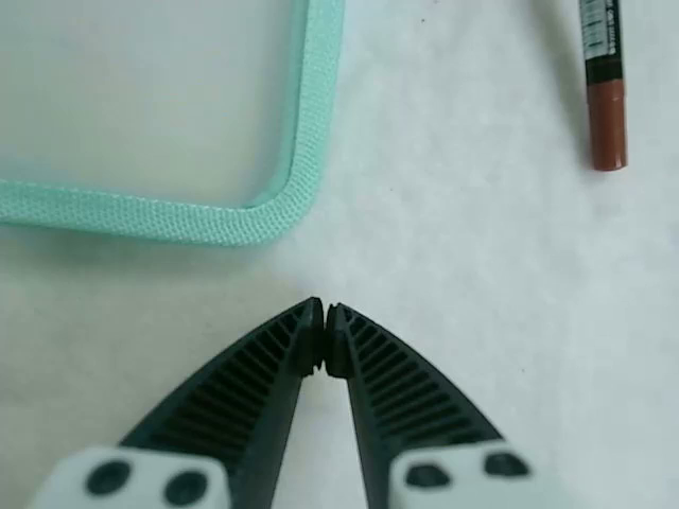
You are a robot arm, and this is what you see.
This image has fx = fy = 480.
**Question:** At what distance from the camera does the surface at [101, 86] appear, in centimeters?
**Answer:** 15.2

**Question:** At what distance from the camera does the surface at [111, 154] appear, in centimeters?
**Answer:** 15.2

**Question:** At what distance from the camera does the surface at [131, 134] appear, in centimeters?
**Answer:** 15.3

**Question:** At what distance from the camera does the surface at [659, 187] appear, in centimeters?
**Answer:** 19.1

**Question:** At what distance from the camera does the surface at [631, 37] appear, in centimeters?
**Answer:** 18.6

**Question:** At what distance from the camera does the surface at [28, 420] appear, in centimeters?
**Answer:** 14.8

